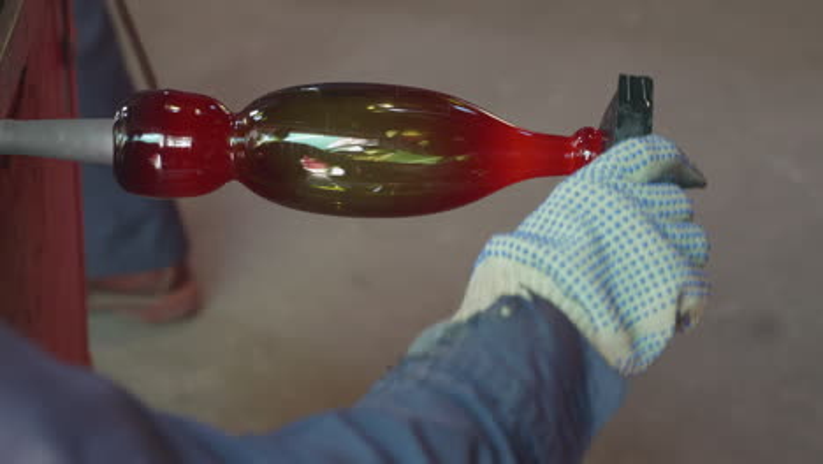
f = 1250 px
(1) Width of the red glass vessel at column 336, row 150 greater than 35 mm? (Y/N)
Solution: Y.
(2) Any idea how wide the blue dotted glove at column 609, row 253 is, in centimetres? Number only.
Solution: 10.4
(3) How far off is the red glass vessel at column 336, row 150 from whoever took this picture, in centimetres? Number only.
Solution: 64.9
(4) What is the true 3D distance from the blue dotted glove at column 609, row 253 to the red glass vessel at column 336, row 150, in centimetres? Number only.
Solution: 15.4
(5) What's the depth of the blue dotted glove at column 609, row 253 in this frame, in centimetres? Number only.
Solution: 66.3
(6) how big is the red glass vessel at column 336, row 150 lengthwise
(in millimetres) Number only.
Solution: 254
